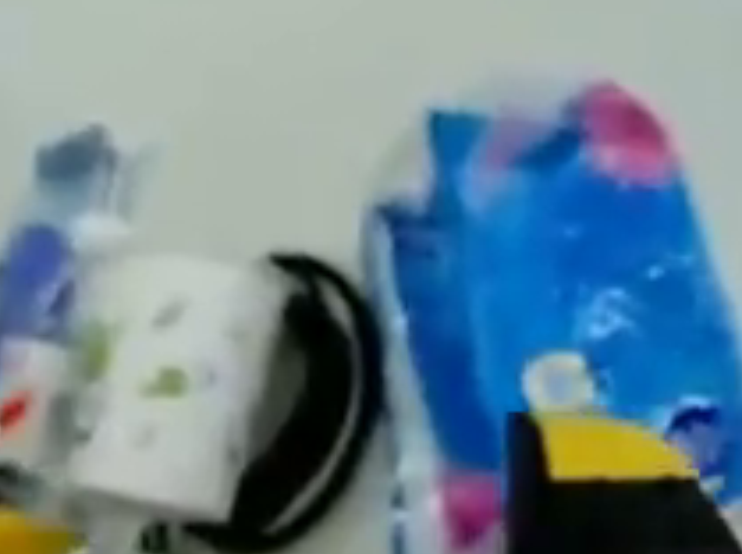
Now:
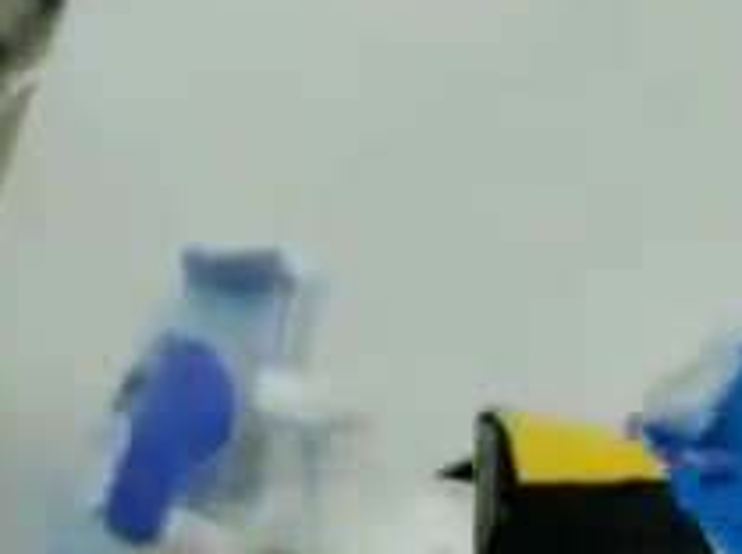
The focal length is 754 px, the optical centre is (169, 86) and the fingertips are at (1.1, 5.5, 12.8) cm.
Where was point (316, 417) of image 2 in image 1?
[119, 243]
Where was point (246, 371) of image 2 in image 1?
[72, 228]
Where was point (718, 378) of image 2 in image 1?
[428, 154]
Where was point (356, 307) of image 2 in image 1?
[173, 173]
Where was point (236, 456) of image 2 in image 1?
[59, 293]
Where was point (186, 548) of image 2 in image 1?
[10, 362]
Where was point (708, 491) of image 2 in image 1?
[427, 266]
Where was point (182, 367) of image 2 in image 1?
[31, 246]
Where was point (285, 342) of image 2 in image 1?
[110, 206]
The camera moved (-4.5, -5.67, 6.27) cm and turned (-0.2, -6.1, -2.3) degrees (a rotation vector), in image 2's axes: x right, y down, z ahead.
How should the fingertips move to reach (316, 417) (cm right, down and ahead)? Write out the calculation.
Same point in image 1: (119, 243)
Lens distortion: too large to triangulate
Depth by eye: about 29.6 cm
Right of the camera: about 6.3 cm
Down from the camera: about 14.1 cm
Offset = (right, down, depth) - fingertips = (6.3, 14.1, 29.6) - (1.1, 5.5, 12.8) = (5.2, 8.6, 16.8) cm
Would closing now pinch that exact spot? no
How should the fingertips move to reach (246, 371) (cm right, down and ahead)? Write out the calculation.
Same point in image 1: (72, 228)
Lens distortion: too large to triangulate
Depth by eye: about 33.7 cm
Right of the camera: about 3.7 cm
Down from the camera: about 13.5 cm
Offset = (right, down, depth) - fingertips = (3.7, 13.5, 33.7) - (1.1, 5.5, 12.8) = (2.6, 8.0, 20.9) cm
Would closing now pinch that exact spot? no
